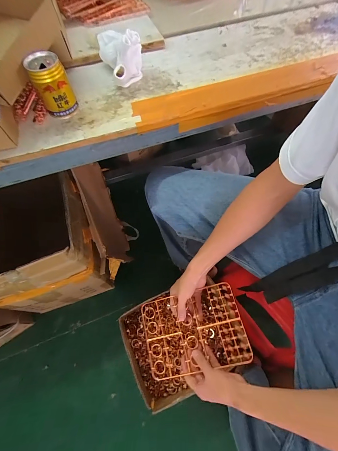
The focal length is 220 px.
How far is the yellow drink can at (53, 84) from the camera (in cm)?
41.9
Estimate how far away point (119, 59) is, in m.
0.440
